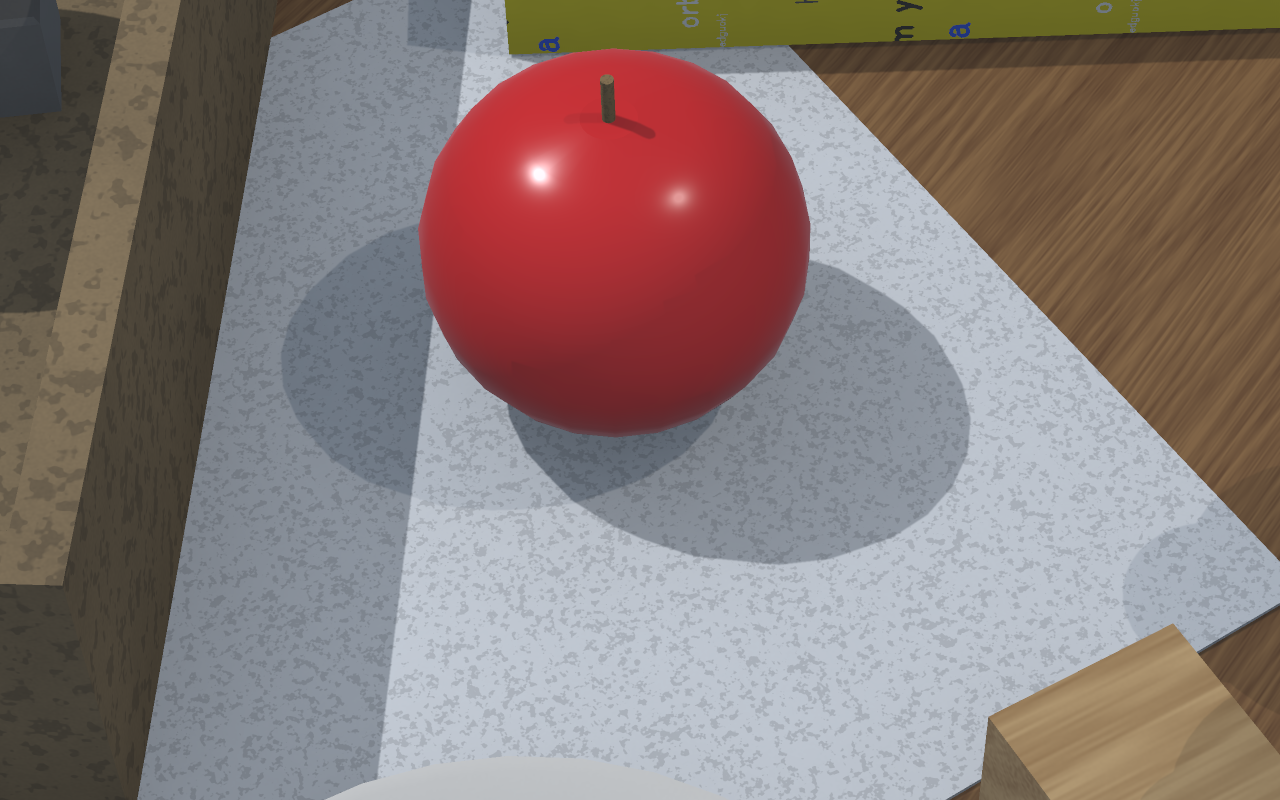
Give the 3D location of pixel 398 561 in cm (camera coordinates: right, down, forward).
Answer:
(-4.6, 3.1, 60.0)

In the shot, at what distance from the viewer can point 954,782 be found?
56.7 cm

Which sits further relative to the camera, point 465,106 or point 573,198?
point 465,106

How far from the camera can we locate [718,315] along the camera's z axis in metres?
0.575

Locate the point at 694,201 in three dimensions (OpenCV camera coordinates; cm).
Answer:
(1.0, -3.6, 57.0)

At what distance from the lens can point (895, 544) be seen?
600 millimetres

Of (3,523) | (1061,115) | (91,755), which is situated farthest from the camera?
(1061,115)

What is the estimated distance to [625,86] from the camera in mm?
582

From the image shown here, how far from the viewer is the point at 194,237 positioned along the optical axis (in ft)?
1.997

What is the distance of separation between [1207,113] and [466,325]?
181 millimetres

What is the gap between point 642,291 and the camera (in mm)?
568

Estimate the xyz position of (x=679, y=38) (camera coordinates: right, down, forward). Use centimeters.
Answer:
(0.9, -7.8, 67.9)

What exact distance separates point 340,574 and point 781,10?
16.3cm

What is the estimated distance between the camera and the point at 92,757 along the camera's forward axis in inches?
21.60

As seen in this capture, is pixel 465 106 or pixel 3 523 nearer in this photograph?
pixel 3 523

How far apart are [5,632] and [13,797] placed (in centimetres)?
5.3

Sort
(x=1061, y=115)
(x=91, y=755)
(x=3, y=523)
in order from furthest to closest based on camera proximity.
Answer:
(x=1061, y=115), (x=3, y=523), (x=91, y=755)

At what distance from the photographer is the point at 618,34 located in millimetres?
678

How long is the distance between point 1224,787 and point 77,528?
19.4 centimetres

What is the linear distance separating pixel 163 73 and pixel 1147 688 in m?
0.209

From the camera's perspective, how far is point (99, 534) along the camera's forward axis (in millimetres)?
533

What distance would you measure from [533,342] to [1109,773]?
5.19 inches

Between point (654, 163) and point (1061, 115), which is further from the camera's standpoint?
point (1061, 115)
